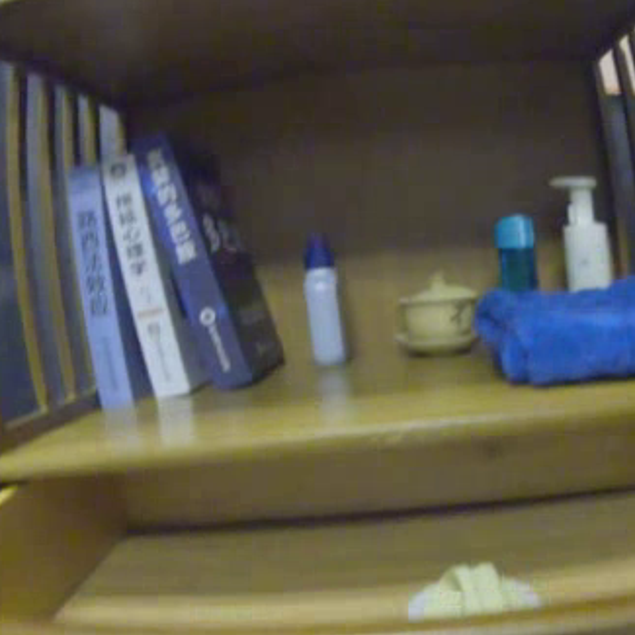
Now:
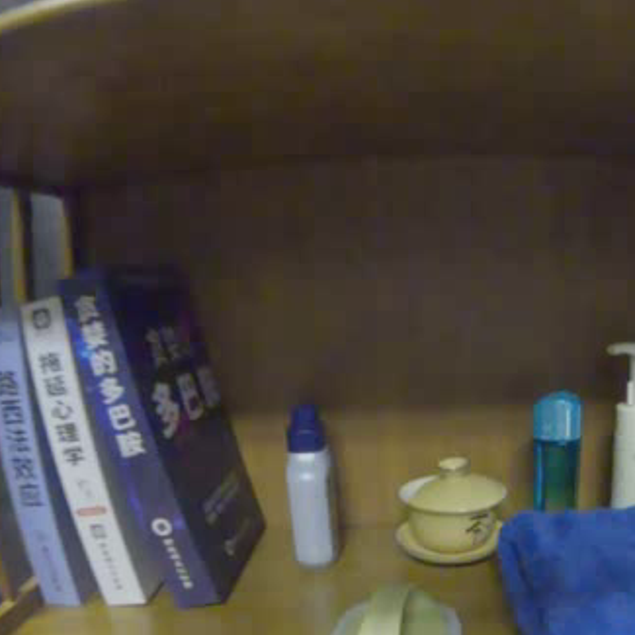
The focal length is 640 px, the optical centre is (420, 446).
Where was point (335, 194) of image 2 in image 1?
[331, 96]
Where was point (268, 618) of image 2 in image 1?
[293, 384]
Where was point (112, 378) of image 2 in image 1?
[173, 204]
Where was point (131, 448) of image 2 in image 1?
[187, 255]
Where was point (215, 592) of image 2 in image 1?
[249, 374]
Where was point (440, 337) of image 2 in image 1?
[420, 195]
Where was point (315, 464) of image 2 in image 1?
[327, 278]
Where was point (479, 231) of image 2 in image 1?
[444, 117]
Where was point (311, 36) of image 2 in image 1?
out of view
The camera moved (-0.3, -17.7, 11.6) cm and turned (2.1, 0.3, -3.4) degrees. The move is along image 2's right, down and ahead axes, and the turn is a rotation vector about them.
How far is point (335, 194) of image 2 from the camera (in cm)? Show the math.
Match in image 1: (331, 96)
Lens distortion: too large to triangulate
Depth ≈ 49.2 cm
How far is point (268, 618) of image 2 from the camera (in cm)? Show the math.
Match in image 1: (293, 384)
Lens distortion: too large to triangulate
Depth ≈ 40.5 cm
